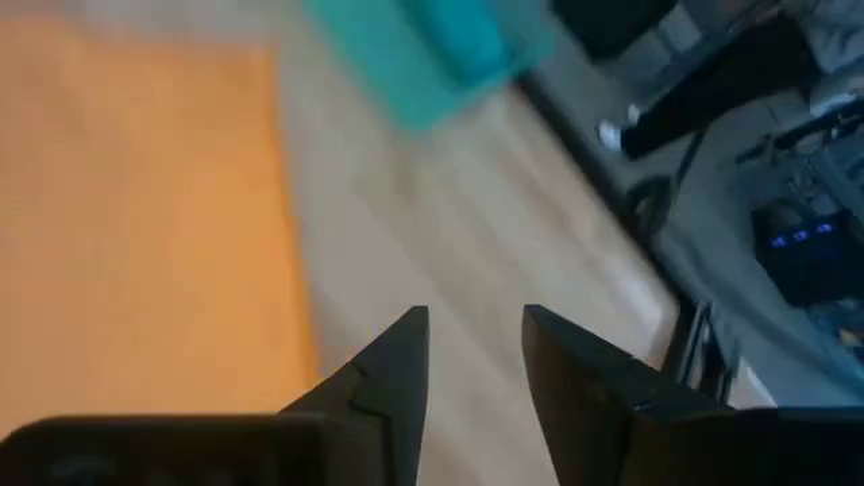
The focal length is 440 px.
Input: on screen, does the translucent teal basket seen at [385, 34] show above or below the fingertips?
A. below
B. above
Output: B. above
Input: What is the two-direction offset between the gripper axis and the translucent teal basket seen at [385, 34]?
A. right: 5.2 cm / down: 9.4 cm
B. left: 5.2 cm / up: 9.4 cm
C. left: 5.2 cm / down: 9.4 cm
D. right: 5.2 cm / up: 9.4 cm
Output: B. left: 5.2 cm / up: 9.4 cm
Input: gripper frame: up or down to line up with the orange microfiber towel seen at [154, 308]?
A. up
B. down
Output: B. down
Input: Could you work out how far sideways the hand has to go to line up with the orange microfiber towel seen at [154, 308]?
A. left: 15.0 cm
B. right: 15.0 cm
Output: A. left: 15.0 cm
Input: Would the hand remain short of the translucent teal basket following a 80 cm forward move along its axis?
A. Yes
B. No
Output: B. No
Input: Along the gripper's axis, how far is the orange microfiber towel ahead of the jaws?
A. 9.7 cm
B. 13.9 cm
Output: A. 9.7 cm
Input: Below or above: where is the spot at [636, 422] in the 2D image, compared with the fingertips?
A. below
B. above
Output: A. below
